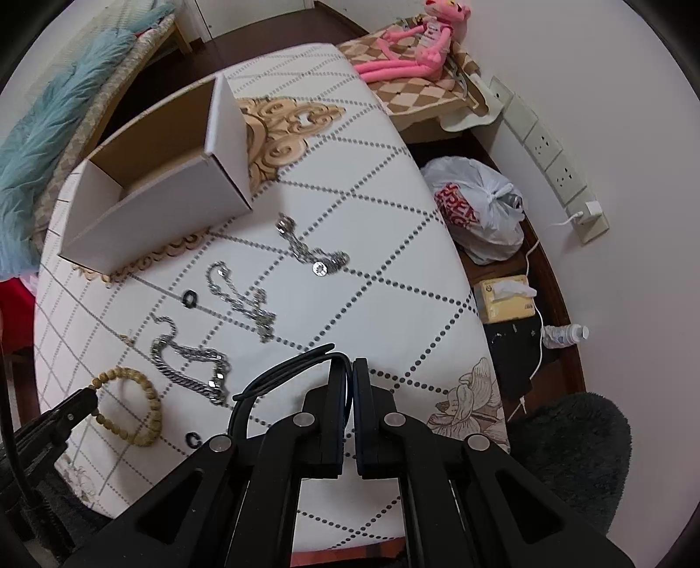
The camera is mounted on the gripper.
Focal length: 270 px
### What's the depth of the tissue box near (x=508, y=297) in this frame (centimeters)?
51.0 cm

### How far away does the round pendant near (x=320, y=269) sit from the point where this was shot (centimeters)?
17.9 cm

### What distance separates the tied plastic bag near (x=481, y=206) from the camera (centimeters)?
46.4 cm

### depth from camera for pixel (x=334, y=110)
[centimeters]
21.6 cm

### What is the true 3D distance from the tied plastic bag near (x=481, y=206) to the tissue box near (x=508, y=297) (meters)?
0.204 m

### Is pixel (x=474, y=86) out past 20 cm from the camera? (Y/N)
Y

